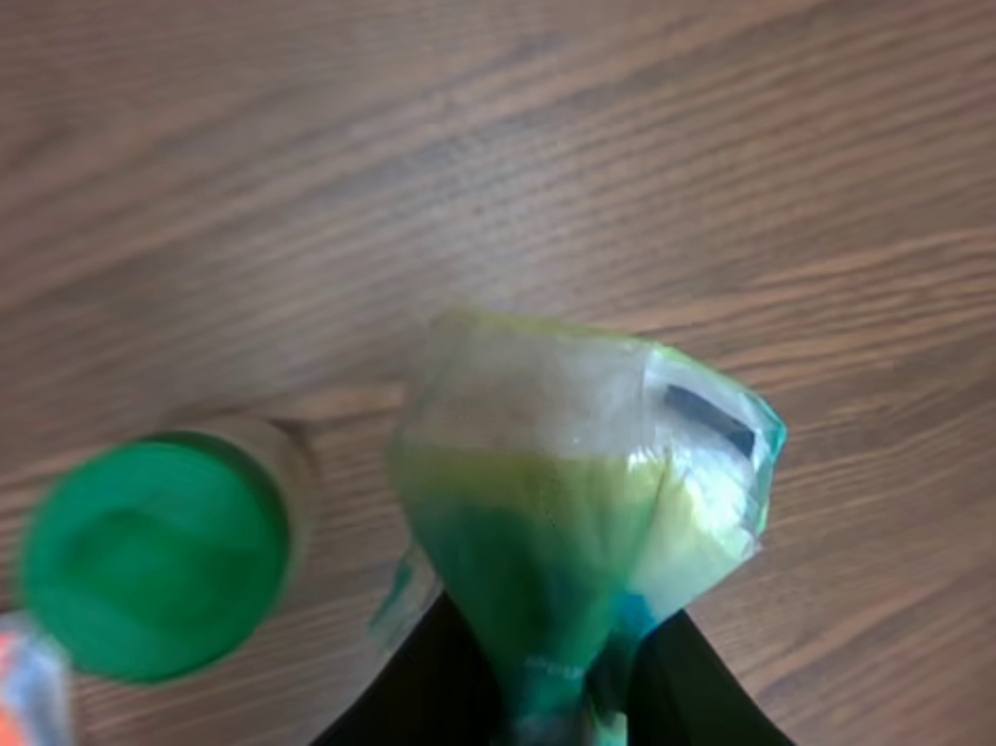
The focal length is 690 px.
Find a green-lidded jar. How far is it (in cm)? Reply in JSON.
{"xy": [167, 534], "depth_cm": 18.2}
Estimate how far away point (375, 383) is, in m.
0.274
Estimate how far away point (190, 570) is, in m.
0.183
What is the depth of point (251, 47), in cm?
26.2
